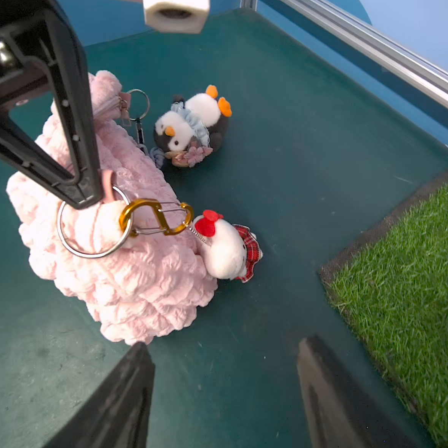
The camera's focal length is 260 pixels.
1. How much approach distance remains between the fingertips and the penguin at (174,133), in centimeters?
28.7 centimeters
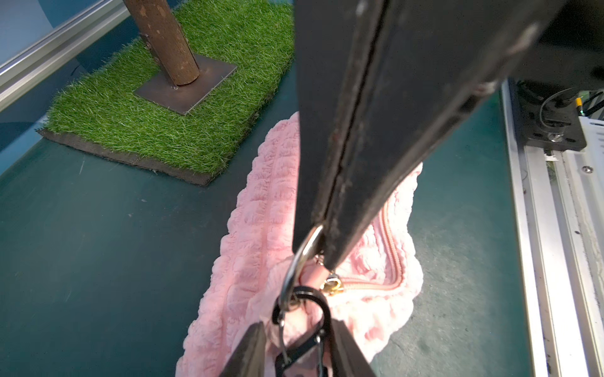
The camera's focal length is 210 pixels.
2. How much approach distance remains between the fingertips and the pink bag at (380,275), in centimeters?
2.7 centimeters
